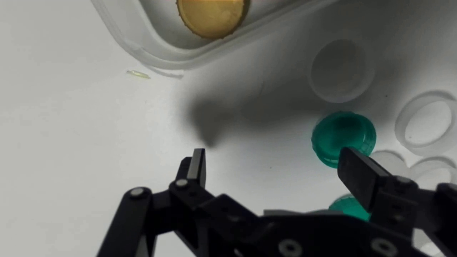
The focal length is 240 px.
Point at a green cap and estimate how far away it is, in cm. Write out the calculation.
Location: (335, 132)
Edge pixels: (312, 148), (373, 125)
Size in pixels = sqrt((373 - 312)^2 + (148 - 125)^2) = 65 px
Real size: about 4.3 cm
Distance = focal length * real size / size in pixels = 240 * 4.3 / 65 = 15.9 cm
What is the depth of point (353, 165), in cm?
14.3
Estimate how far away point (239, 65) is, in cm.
15.7
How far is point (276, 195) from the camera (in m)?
0.190
